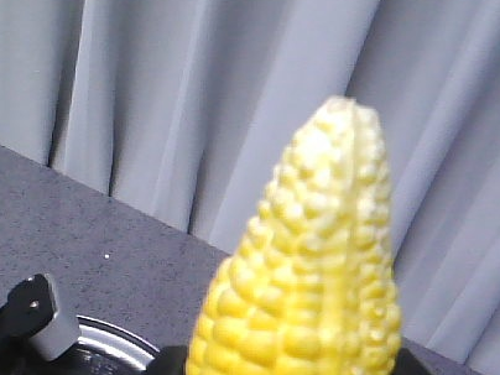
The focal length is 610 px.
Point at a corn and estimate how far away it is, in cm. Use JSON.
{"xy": [296, 342], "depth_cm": 9.3}
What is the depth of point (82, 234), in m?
0.746
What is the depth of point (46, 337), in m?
0.347
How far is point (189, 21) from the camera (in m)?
0.648
